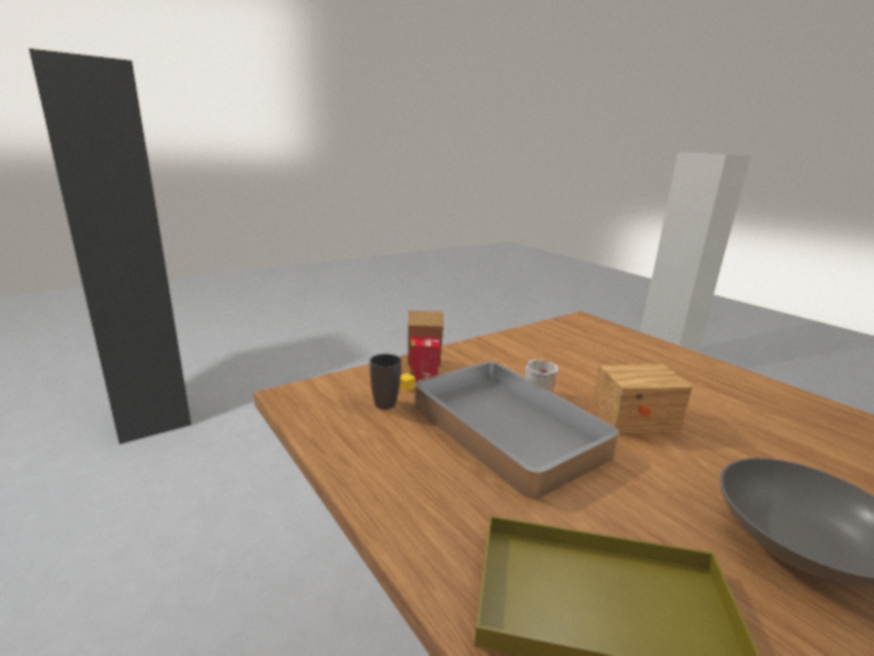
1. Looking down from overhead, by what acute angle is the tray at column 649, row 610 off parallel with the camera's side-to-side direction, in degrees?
11 deg
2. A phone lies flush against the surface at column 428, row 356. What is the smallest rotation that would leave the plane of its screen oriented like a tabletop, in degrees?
90 deg
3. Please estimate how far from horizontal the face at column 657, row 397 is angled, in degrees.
90 deg
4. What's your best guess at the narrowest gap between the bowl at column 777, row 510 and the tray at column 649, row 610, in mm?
51 mm
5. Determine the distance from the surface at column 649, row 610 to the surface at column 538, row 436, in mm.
285 mm
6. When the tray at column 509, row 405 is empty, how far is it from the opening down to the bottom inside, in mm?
33 mm
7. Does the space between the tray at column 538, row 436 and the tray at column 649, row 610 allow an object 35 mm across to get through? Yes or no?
yes
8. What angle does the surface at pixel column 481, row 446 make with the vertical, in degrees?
1 deg
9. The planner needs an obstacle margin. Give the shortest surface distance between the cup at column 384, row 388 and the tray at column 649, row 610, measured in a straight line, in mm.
284 mm
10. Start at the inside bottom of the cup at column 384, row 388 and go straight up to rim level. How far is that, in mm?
79 mm
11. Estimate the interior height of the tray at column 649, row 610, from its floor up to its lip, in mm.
20 mm
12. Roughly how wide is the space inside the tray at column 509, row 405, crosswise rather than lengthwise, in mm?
165 mm
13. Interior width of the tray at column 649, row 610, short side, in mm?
132 mm
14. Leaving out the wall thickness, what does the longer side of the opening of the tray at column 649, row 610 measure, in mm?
230 mm
